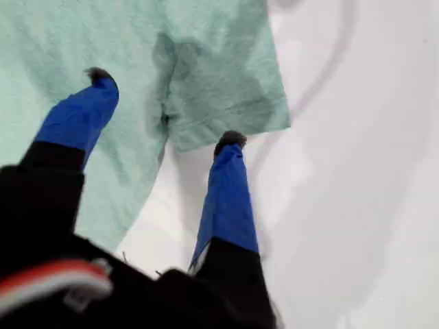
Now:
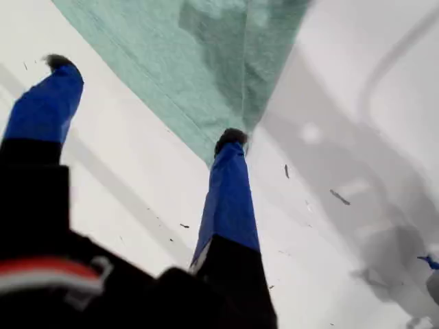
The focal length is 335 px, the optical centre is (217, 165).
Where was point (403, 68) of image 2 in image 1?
[169, 164]
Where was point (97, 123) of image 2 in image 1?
out of view
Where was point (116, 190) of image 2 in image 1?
out of view
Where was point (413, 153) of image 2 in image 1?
[191, 218]
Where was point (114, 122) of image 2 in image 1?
out of view
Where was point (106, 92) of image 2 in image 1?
out of view
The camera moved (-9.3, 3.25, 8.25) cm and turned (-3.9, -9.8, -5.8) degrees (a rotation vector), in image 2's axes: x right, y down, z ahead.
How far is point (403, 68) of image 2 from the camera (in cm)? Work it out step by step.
In image 1: (169, 164)
Lens distortion: small
Corrected for the turn = (169, 164) rotated by (3.9, 9.8, 5.8) degrees = (228, 139)
Shift in x = 228 - 403 = -175 px
Pixels from centre = 228 - 217 = 11 px
Depth = (focal length * move right - pixels from centre * move ahead) / shift = (335 * (-9.3) - 11 * 8.25) / (-175) = (-3115.5 - 90.75) / (-175) = -3206.25 / (-175) = 18.3 cm
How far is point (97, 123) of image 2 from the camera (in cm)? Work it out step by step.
In image 1: out of view, so can't triangulate
Estimated depth: about 33.7 cm
